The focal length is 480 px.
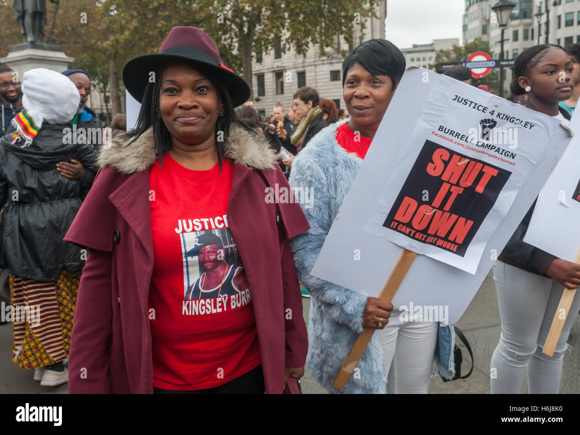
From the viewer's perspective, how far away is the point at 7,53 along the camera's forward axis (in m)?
26.4

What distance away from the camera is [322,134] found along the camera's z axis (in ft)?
7.24

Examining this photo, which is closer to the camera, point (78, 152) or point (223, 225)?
point (223, 225)

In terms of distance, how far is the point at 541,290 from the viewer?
2551mm

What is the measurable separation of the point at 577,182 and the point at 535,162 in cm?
72

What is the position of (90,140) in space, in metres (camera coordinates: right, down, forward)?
(-1.57, -0.61, 3.78)

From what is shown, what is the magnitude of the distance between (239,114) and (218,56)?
5355 millimetres

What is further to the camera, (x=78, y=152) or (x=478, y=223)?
(x=78, y=152)

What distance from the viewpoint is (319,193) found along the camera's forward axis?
2.07 metres

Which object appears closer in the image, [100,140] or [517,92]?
[517,92]

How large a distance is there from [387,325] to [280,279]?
0.62m

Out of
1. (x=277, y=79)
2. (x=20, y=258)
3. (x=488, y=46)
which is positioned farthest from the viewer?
(x=488, y=46)

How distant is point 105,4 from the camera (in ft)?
64.3

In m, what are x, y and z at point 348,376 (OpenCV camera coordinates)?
(0.25, 0.68, 2.04)

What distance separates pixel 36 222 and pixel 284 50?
20.6 meters

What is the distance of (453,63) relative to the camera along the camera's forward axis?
13155 mm

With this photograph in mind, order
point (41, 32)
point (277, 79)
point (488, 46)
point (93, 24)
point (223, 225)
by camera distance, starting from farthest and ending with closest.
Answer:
point (488, 46), point (277, 79), point (93, 24), point (41, 32), point (223, 225)

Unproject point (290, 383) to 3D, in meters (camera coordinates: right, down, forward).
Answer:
(0.00, 0.70, 2.03)

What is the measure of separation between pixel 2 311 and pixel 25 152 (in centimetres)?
128

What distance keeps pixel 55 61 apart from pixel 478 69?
9.39m

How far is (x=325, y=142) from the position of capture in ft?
7.03

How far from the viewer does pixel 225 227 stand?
1780 millimetres

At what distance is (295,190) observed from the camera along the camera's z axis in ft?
6.91
